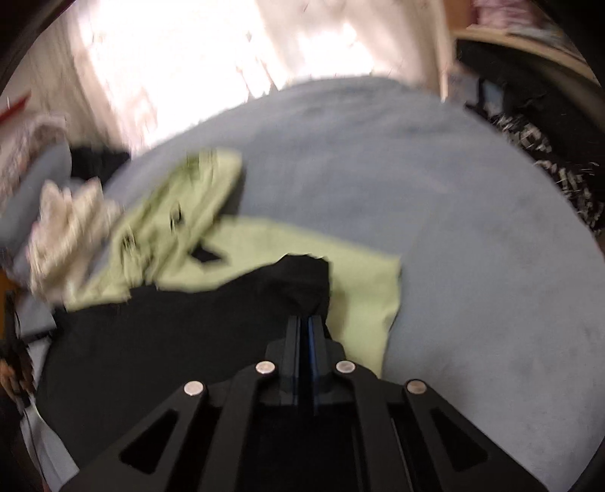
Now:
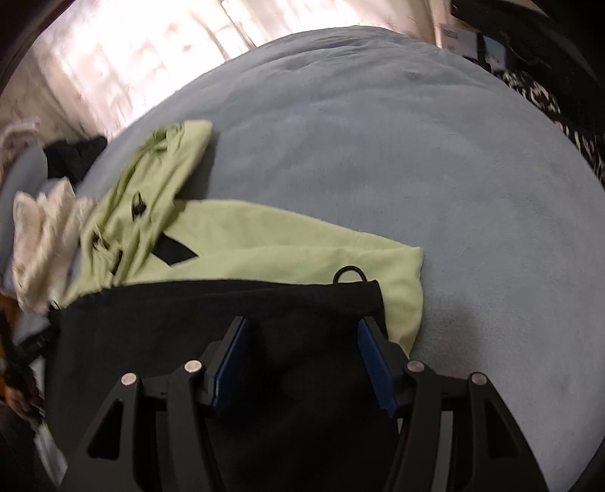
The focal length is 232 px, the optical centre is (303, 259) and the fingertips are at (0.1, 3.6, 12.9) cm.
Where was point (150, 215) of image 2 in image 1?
[190, 226]
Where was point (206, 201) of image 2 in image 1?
[239, 218]
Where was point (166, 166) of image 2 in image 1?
[202, 187]
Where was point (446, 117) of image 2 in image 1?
[435, 163]
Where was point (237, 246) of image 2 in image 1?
[263, 253]
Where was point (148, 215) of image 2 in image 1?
[188, 226]
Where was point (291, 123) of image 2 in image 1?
[310, 163]
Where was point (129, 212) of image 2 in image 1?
[167, 221]
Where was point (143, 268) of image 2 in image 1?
[179, 267]
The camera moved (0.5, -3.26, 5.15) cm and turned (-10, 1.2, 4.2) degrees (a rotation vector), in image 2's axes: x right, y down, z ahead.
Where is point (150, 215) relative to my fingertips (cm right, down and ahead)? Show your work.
Same point in image 1: (190, 226)
Lens distortion: too large to triangulate
Estimated depth ~ 21.8 cm
Right of the camera ~ -17.4 cm
Down from the camera ~ -5.0 cm
From the fingertips = (right, down, depth) - fingertips = (-17.4, -5.0, 21.8) - (0.1, 3.6, 12.9) = (-17.5, -8.6, 8.9) cm
If I closed now, would that point be between the fingertips? no
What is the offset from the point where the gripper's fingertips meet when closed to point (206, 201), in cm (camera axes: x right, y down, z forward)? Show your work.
Same point in image 1: (239, 218)
Lens distortion: too large to triangulate
Estimated depth ~ 20.9 cm
Right of the camera ~ -9.6 cm
Down from the camera ~ -5.8 cm
From the fingertips = (right, down, depth) - fingertips = (-9.6, -5.8, 20.9) - (0.1, 3.6, 12.9) = (-9.7, -9.4, 8.0) cm
If I closed now, would that point be between the fingertips? no
